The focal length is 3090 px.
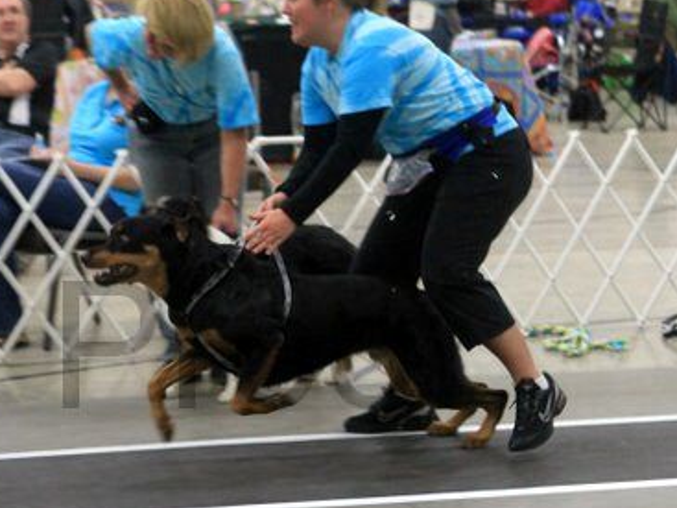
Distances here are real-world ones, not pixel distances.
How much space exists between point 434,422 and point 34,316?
10.4 ft

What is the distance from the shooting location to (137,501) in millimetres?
7943

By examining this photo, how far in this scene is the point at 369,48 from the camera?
26.3 ft

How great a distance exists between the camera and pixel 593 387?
1008 centimetres

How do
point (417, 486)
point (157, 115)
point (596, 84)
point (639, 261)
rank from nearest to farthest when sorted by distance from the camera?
point (417, 486), point (157, 115), point (639, 261), point (596, 84)

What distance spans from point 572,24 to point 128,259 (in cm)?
1710

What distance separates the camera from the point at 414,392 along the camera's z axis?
28.4ft

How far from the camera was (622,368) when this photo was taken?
10562 mm

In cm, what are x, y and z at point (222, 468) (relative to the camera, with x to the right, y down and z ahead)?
(-32, 59, 850)

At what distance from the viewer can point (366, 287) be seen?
8458 millimetres

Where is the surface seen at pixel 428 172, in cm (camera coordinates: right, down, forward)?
(25, -22, 848)

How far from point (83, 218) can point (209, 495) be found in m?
3.09

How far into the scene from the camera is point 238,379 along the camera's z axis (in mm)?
8356

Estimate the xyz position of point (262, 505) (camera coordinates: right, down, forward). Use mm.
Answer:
(-193, 639, 7878)

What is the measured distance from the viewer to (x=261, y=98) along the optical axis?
19421 millimetres

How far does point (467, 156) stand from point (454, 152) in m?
0.04

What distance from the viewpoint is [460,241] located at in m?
8.31

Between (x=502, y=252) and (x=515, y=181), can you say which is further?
(x=502, y=252)

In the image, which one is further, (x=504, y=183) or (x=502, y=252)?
(x=502, y=252)

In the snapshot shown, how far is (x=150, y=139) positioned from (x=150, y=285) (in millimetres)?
1691

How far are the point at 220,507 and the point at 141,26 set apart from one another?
7.69 feet

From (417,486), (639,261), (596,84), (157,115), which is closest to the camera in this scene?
(417,486)

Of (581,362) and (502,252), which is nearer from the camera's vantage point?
(581,362)
